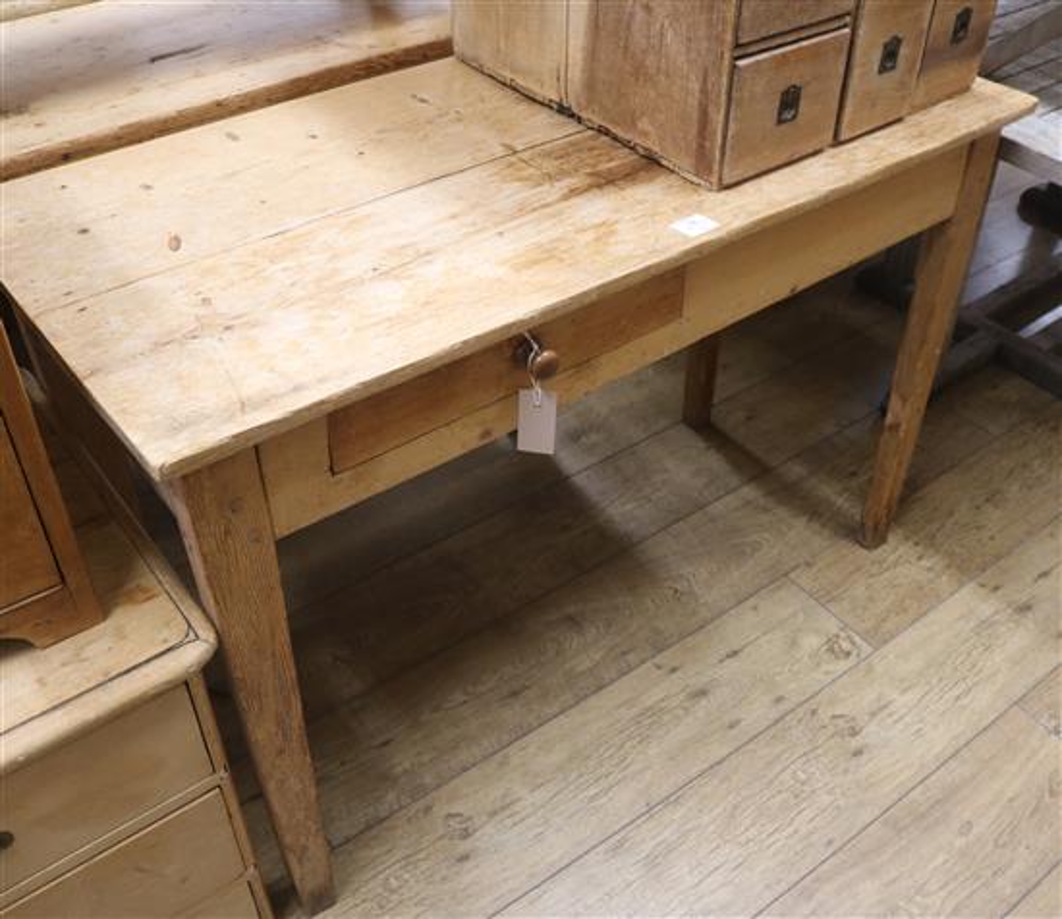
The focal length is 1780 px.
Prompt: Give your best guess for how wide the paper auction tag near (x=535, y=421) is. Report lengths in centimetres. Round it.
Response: 4cm.

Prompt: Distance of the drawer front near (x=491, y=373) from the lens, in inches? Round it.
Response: 68in.

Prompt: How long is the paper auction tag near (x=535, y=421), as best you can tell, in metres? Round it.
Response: 0.07m.

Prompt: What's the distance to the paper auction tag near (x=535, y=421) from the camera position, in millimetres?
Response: 1791mm.

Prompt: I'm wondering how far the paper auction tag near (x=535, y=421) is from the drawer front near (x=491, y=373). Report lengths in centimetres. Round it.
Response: 9cm.

